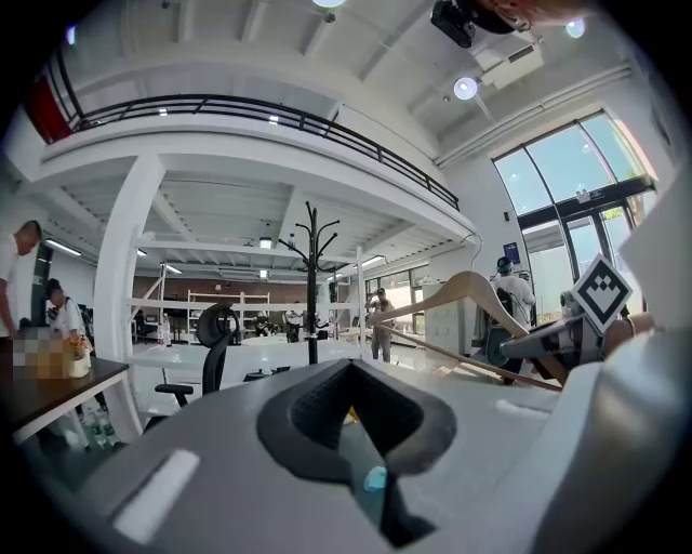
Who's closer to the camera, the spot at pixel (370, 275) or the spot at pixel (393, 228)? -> The nearer one is the spot at pixel (393, 228).
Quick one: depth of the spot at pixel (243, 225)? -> The depth is 2.54 m.
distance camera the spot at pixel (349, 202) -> I'd estimate 2.26 m.
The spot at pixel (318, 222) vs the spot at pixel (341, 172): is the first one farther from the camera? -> yes
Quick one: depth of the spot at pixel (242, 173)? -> 1.21 m.
